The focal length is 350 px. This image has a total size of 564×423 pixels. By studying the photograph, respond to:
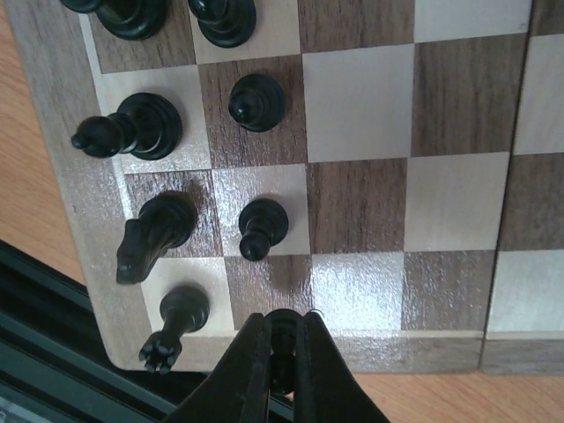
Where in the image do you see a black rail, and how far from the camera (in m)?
(53,327), 0.179 m

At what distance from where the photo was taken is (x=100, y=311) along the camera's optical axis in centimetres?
13.1

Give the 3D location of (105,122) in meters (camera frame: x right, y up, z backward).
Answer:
(-0.040, 0.020, -0.077)

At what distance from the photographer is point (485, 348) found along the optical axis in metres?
0.120

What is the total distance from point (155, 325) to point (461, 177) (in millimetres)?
119

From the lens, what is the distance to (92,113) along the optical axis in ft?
0.348

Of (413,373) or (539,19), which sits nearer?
(539,19)

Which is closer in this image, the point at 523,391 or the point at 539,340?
the point at 539,340

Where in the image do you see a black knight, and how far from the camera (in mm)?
[154, 231], 98 mm

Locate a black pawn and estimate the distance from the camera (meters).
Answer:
(282, 325), 0.100 meters

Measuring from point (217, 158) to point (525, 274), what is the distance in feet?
0.344

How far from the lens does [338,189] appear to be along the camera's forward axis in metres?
0.106

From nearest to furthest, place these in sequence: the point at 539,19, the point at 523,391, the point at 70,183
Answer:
the point at 539,19, the point at 70,183, the point at 523,391

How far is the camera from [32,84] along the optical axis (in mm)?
105

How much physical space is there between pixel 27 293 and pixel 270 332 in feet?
0.564

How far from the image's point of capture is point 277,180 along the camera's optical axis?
107 millimetres

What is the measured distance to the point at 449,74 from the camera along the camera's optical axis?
9.2 cm

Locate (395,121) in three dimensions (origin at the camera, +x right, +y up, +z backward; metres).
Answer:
(0.032, 0.026, -0.098)

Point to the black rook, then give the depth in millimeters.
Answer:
(178, 315), 115 millimeters

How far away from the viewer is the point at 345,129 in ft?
0.328
